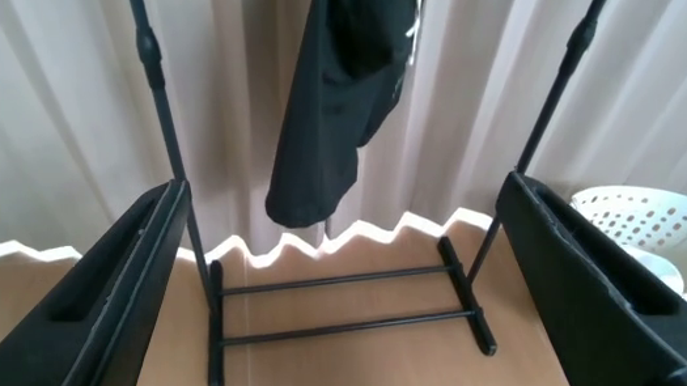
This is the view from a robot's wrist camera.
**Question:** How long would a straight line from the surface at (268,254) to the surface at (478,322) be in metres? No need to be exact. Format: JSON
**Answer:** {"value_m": 0.7}

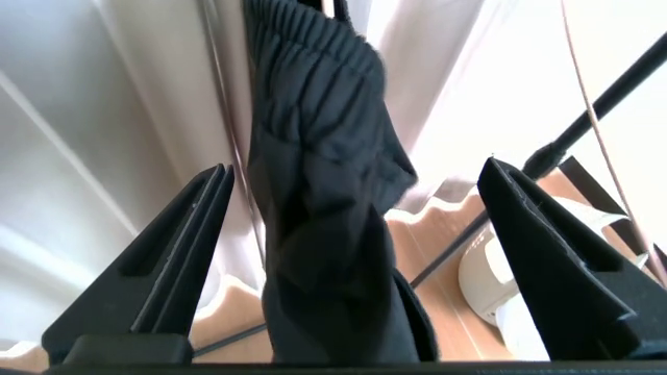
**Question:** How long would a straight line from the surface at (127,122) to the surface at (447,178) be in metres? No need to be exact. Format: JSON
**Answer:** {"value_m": 1.0}

